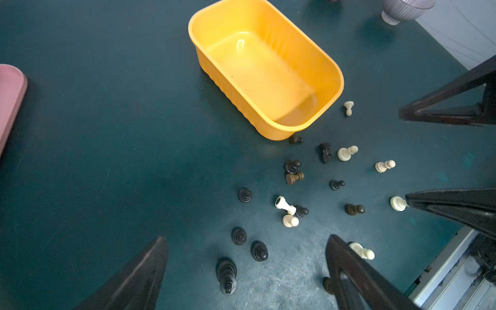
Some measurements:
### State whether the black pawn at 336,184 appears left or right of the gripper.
Right.

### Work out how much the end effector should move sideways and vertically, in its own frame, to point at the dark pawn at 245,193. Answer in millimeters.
Left: 1 mm; down: 74 mm.

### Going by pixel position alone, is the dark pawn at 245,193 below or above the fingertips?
Above.

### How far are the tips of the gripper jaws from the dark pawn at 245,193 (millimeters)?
153 mm.

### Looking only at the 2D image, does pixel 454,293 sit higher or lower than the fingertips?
Lower.

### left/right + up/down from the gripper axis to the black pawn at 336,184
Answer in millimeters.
Right: 141 mm; down: 78 mm.

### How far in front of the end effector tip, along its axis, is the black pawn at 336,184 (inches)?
6.2 in.

